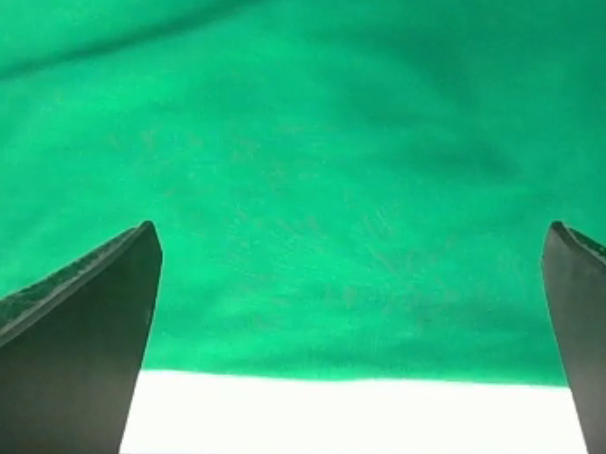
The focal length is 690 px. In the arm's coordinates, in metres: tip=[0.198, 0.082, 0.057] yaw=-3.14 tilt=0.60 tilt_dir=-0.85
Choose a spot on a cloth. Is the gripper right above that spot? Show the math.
Cloth: at (343, 2)
Spot straight below the gripper: (419, 159)
Error right in the picture: about -0.020 m
Error up in the picture: about 0.041 m
Picture right, in the arm's axes = (cos(yaw), sin(yaw)) = (cos(-3.14), sin(-3.14)) = (-1.000, -0.002)
Picture up, in the arm's axes = (-sin(yaw), cos(yaw)) = (0.002, -1.000)
Move = error right * picture right + error up * picture up = -0.020 * (-1.000, -0.002) + 0.041 * (0.002, -1.000) = (0.020, -0.041) m
Target = tip + move = (0.198, 0.082) + (0.020, -0.041) = (0.218, 0.041) m
Length of the move = sqrt(0.020^2 + (-0.041)^2) = 0.046 m
Lined up (within 0.02 m)? 0.046 >= 0.02, so no
